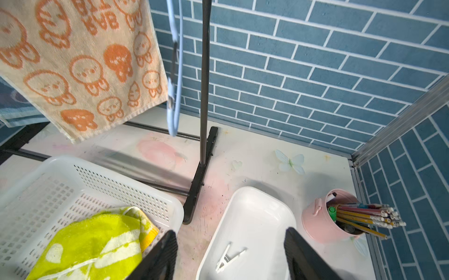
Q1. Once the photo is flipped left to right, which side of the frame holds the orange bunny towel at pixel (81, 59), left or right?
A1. Right

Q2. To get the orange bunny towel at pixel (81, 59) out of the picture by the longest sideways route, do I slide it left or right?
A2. Right

